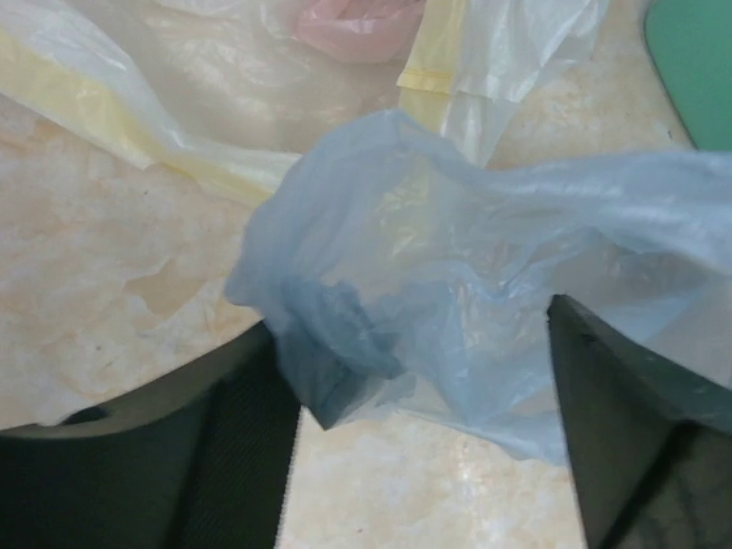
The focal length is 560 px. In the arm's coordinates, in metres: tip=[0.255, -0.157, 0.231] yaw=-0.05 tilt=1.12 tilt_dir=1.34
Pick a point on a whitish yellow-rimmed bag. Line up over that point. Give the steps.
Whitish yellow-rimmed bag: pixel (120, 24)
Where the gripper would land: (308, 338)
Gap right in the picture: about -0.119 m
Gap up in the picture: about 0.169 m
Picture right, in the arm's axes = (cos(yaw), sin(yaw)) = (cos(-0.05), sin(-0.05)) = (0.999, -0.050)
Picture up, in the arm's axes = (-sin(yaw), cos(yaw)) = (0.050, 0.999)
Move = gap right * picture right + gap up * picture up = -0.119 * (0.999, -0.050) + 0.169 * (0.050, 0.999) = (-0.110, 0.175) m
Target = tip + move = (0.255, -0.157) + (-0.110, 0.175) = (0.145, 0.018) m
Length of the move = sqrt((-0.110)^2 + 0.175^2) = 0.207 m
Already lined up (within 0.02 m)? 0.207 >= 0.02, so no
